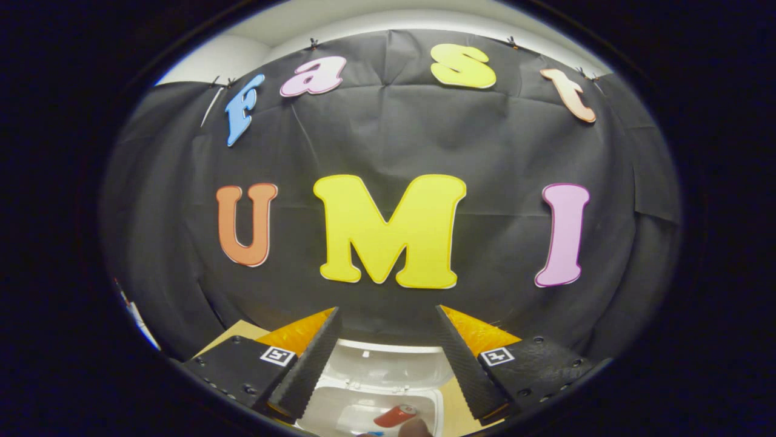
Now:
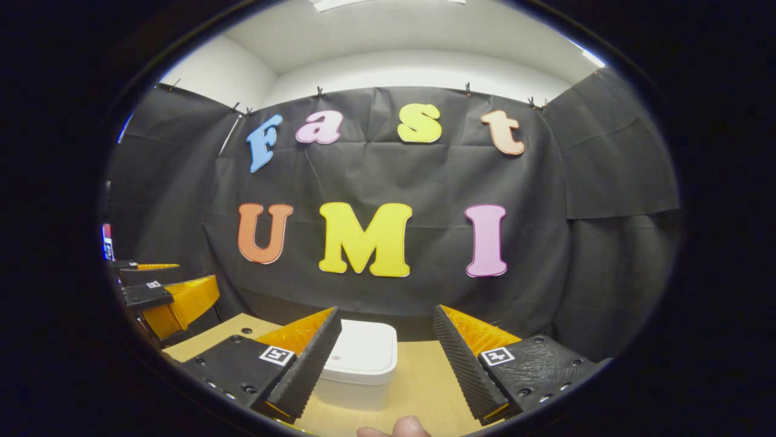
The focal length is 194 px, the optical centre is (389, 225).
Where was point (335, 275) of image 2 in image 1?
[344, 285]
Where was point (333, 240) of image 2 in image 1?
[337, 234]
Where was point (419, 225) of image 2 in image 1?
[473, 211]
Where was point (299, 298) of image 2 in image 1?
[299, 312]
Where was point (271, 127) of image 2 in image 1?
[252, 89]
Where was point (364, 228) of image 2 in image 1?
[386, 215]
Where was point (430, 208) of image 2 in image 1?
[491, 183]
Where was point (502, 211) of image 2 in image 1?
[585, 195]
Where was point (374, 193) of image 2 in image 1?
[401, 158]
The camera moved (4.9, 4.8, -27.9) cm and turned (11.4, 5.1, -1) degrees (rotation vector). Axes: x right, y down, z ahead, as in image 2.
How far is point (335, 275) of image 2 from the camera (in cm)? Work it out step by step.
Same point in image 1: (344, 285)
Lens distortion: too large to triangulate
Depth ≈ 68.8 cm
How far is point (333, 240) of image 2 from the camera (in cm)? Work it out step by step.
Same point in image 1: (337, 234)
Lens distortion: small
With the camera's turn undone = (337, 234) rotated by (-11.4, -5.1, 1) degrees = (316, 273)
Parallax in y = 273 - 240 = 33 px
Pixels from centre = 273 - 225 = 48 px
Depth = (focal length * move down - pixels from centre * move ahead) / parallax = (194 * 4.8 - 48 * (-27.9)) / 33 = (931.2 - (-1339.2)) / 33 = 2270.4 / 33 = 68.8 cm
